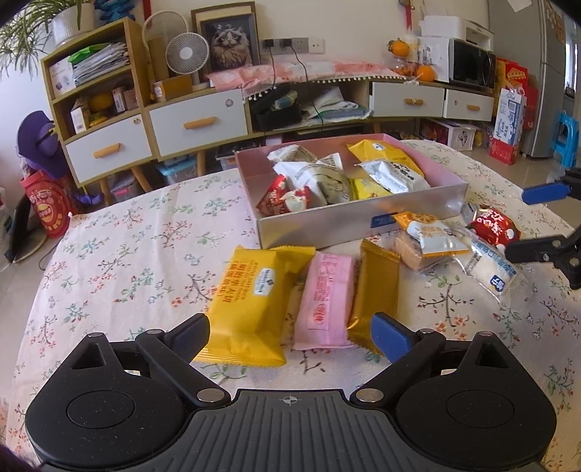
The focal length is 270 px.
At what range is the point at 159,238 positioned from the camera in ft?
1.001

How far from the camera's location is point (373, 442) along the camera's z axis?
43 millimetres

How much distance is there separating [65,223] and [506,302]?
4.867 ft

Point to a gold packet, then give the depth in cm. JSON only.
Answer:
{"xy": [376, 291], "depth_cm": 19.3}

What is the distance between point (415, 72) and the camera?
43.69 inches

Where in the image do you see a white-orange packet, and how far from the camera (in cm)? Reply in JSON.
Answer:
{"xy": [432, 236], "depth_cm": 20.9}

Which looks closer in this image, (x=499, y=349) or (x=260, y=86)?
(x=499, y=349)

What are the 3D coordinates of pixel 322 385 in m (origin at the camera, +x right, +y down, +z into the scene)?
(0.020, 0.088, 0.163)

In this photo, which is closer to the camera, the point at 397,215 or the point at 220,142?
the point at 397,215

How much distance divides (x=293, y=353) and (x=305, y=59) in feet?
4.488

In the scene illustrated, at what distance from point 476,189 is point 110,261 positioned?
528mm

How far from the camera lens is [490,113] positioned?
1.186 m

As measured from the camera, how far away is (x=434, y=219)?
0.762ft

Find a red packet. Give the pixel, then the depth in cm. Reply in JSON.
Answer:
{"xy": [494, 225], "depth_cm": 22.7}

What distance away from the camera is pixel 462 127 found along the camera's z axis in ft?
3.989

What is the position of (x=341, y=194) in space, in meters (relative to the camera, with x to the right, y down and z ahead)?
(0.056, -0.064, 0.299)

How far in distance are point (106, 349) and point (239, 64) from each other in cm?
130.4

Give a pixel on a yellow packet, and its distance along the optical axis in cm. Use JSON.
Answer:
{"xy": [251, 301], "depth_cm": 17.3}

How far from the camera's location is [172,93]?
810mm

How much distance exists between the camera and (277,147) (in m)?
0.379

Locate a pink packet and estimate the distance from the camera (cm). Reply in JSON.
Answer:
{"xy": [325, 301], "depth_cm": 18.4}

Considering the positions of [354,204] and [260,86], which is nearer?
[354,204]
